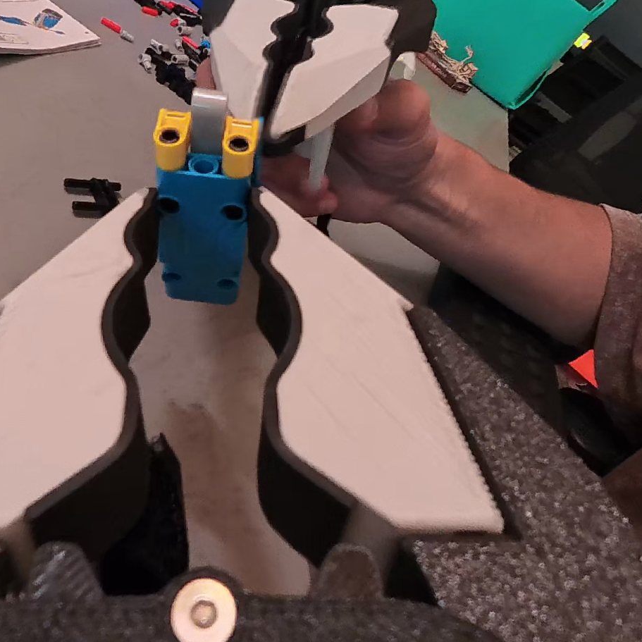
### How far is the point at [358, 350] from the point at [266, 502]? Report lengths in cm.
2.6

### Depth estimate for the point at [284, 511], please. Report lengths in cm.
7.9

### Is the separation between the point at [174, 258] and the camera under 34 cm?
Yes

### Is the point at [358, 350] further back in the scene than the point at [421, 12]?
No

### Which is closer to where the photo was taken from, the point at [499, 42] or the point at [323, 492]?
point at [323, 492]

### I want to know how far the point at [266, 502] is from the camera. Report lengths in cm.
8.5

